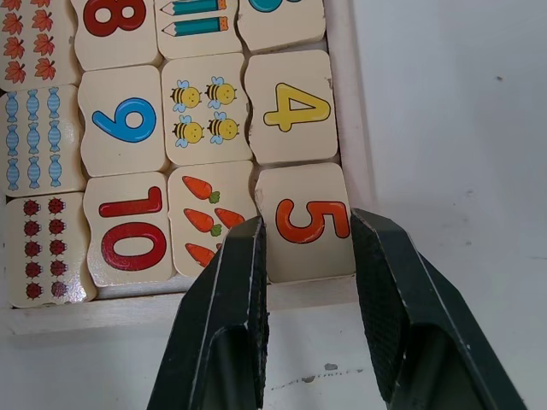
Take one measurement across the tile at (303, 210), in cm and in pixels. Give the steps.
True size ~ 3.4 cm
Edge pixels: (298, 166), (311, 278)
Size in the image = sqrt((311 - 298)**2 + (278 - 166)**2) = 113 px
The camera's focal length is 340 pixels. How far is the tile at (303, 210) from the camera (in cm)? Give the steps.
Depth = focal length * true size / size in the image = 340 * 3.4 / 113 = 10.2 cm
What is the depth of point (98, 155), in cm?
10.8
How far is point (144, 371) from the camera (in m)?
0.111
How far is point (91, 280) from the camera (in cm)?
10.8
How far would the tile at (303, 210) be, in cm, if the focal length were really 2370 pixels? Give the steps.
Depth = focal length * true size / size in the image = 2370 * 3.4 / 113 = 71.3 cm
